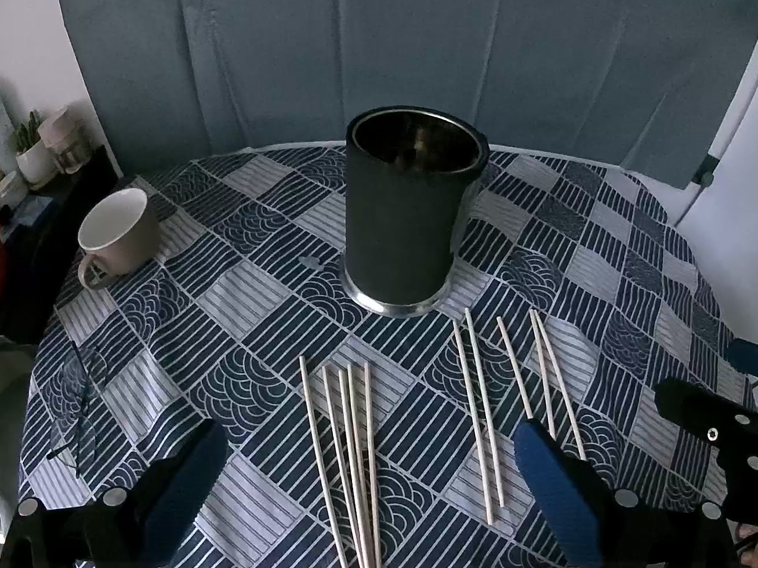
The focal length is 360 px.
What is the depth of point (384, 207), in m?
0.247
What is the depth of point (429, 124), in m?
0.270
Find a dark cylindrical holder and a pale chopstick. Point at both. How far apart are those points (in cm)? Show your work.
Dark cylindrical holder: pixel (435, 152), depth ≈ 28.2 cm
Pale chopstick: pixel (304, 372), depth ≈ 31.0 cm
Gap across the image ≈ 22.4 cm
Depth gap = 31.0 - 28.2 = 2.8 cm
Distance = √(gap across the image² + depth gap²) = √(22.4² + 2.8²) = 22.6 cm
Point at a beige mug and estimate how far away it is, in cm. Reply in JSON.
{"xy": [130, 244], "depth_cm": 32.1}
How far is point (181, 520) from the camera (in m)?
0.074
